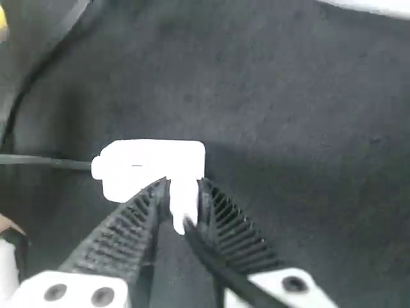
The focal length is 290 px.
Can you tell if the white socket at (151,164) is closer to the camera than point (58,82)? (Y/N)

Y

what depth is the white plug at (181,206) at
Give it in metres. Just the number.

0.122

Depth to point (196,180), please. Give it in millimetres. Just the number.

131

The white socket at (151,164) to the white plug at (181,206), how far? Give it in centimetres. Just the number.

3.0

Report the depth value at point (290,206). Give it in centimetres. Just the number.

15.3

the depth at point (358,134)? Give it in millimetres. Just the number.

143

